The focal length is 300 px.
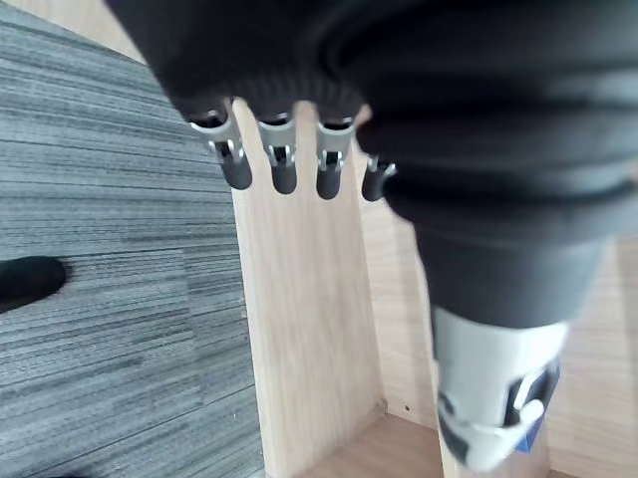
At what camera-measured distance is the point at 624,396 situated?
17.80 inches

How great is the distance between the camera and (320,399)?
68.4 centimetres

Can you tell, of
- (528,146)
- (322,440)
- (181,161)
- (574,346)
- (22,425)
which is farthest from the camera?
(322,440)

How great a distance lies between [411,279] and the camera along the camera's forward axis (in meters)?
0.736

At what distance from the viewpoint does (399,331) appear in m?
0.770

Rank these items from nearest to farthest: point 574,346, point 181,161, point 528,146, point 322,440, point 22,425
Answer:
point 528,146 → point 22,425 → point 574,346 → point 181,161 → point 322,440

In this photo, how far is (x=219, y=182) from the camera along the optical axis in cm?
65.2

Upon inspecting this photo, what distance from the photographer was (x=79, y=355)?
1.531 feet

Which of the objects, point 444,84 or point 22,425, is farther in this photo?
point 22,425

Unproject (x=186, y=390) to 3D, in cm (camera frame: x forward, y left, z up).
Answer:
(56.7, 26.2, -27.4)

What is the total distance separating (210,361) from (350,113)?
622 millimetres

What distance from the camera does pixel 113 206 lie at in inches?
20.34

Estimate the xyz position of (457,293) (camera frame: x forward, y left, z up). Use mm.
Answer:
(71, -31, -11)

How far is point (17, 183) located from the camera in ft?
1.426

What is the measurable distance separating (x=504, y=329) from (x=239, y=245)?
2.092 ft

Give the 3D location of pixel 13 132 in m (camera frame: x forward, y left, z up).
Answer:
(0.436, 0.458, 0.165)

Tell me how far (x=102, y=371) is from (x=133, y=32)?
58.6cm

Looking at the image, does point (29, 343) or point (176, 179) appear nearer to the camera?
point (29, 343)

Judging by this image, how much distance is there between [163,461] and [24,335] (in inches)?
12.22

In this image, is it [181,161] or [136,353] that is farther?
[181,161]

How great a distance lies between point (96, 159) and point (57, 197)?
3.38 inches

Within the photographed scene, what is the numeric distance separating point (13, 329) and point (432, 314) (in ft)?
1.921

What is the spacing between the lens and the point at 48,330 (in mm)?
445
